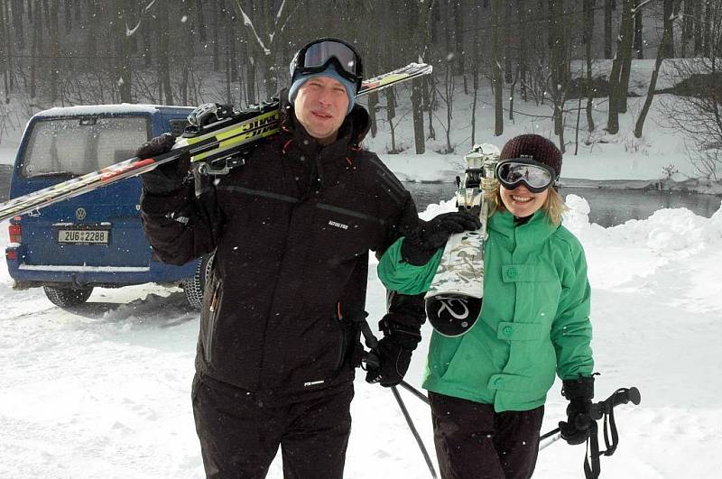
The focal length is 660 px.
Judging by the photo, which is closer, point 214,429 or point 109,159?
point 214,429

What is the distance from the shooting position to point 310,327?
2.25 meters

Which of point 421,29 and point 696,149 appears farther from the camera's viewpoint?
point 421,29

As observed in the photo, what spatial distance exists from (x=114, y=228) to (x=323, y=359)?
4.34m

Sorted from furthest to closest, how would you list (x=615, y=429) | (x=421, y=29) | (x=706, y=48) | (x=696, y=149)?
(x=421, y=29) → (x=696, y=149) → (x=706, y=48) → (x=615, y=429)

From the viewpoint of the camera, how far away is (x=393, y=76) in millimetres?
3568

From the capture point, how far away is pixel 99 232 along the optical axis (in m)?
6.07

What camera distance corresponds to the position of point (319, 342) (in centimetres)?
226

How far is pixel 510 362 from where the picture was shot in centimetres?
239

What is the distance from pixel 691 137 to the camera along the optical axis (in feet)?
80.4

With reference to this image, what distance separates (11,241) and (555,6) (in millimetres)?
32408

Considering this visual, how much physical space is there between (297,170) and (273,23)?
2850 centimetres

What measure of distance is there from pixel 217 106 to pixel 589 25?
1405 inches

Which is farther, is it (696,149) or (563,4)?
(563,4)

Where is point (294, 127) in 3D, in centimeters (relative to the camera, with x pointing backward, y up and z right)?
(-228, 38, -23)

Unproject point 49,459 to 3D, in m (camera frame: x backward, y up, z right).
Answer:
(-3.57, -1.18, -1.68)

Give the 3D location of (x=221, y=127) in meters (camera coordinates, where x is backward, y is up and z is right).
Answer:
(-2.48, 0.42, -0.52)

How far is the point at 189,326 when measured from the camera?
20.1 ft

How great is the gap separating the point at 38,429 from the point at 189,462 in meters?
1.08

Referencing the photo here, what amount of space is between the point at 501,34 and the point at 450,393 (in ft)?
107

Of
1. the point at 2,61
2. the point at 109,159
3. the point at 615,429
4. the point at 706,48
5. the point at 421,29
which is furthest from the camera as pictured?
the point at 2,61

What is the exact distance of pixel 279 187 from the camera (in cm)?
225

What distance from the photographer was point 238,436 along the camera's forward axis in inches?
85.5
